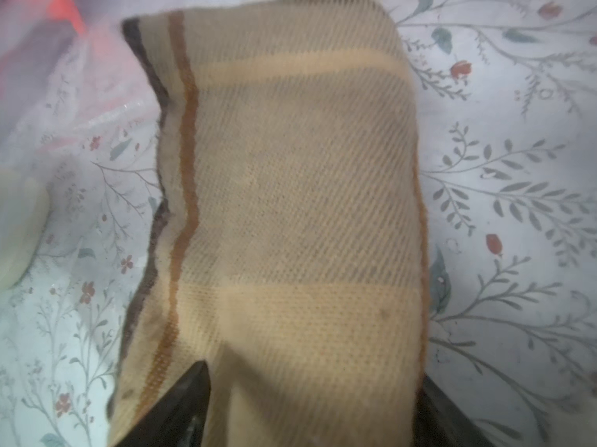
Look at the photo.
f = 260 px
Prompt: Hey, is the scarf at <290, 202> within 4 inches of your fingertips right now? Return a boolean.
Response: true

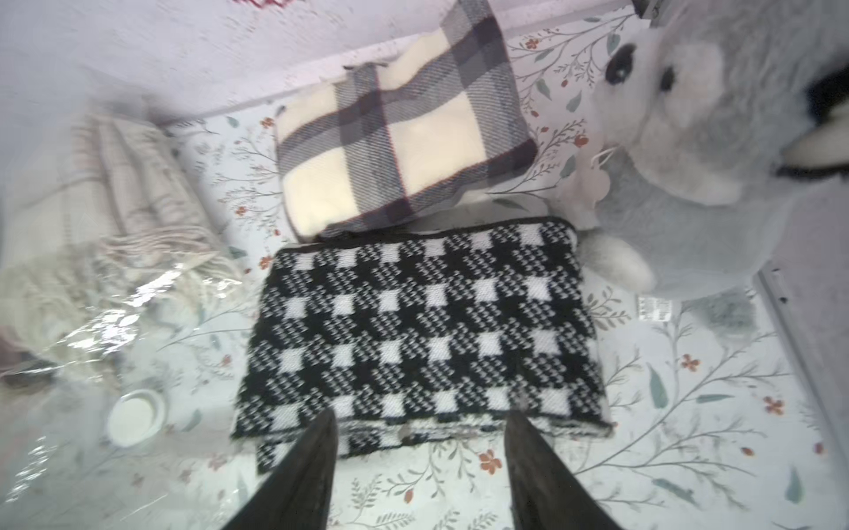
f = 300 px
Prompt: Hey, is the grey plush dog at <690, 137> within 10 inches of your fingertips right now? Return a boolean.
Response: true

